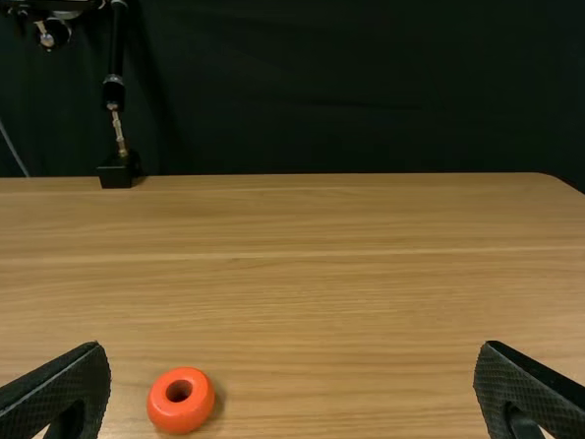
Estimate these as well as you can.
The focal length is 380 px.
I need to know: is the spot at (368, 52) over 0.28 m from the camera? Yep.
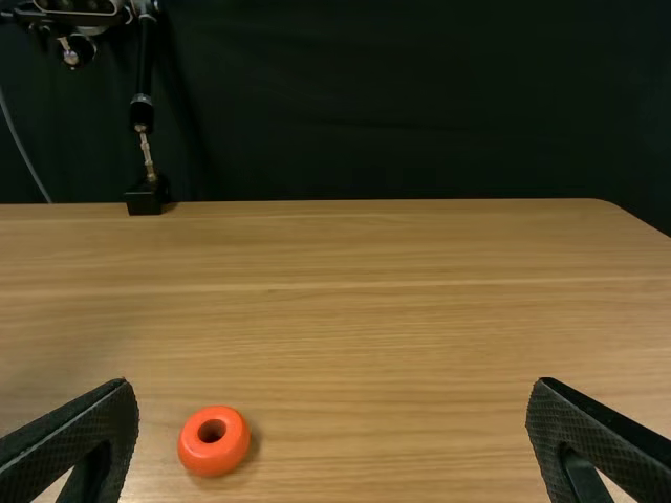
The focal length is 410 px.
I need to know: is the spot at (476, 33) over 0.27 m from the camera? Yep.
